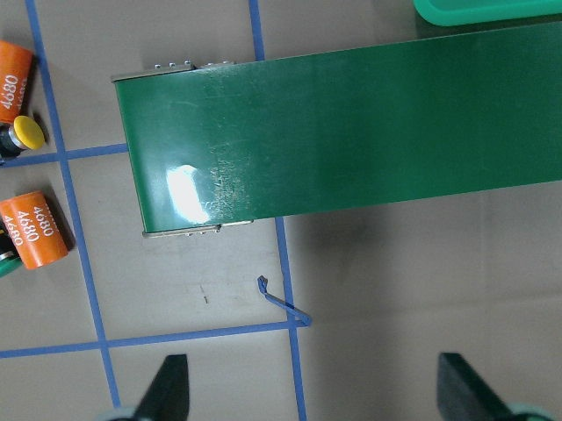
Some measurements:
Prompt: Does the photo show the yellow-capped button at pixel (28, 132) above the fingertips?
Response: yes

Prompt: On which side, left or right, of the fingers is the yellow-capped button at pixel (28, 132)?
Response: left

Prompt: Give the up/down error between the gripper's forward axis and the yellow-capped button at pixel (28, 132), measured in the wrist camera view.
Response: up by 11.2 cm

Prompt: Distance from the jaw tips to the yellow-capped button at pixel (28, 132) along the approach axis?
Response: 29.3 cm

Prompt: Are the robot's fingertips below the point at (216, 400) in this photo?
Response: no

